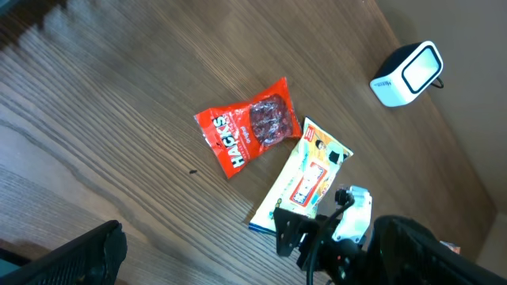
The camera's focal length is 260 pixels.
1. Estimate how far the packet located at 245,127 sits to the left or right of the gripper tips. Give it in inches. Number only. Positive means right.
-0.5
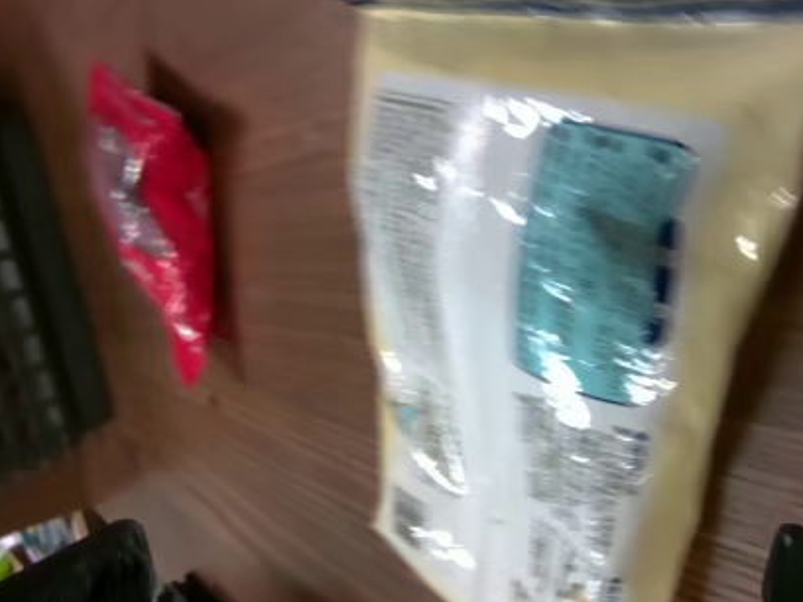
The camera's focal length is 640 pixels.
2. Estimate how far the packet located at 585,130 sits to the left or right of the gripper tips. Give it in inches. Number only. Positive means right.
1.1
